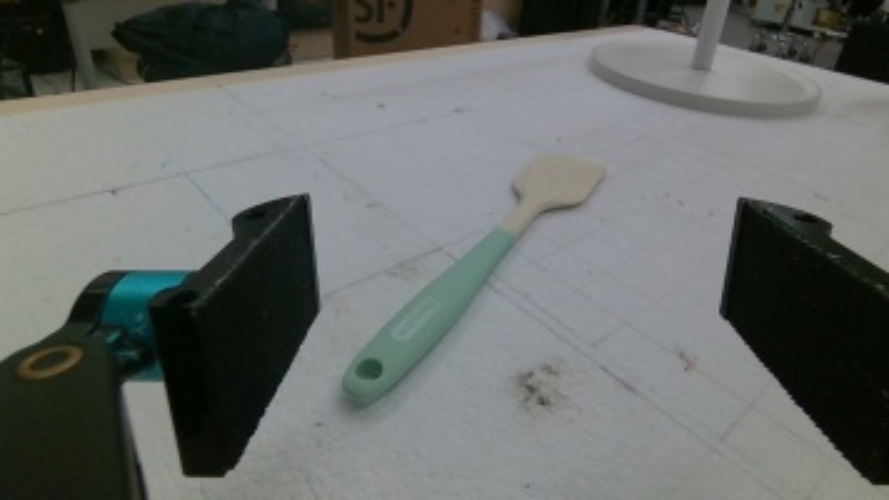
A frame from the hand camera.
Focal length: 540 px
Hey, how wide's the handle seen at 420,323 (centimeters)?
1.6
Where along the depth axis is the mint-handled spatula, counting from the camera (centimeters)?
30.7
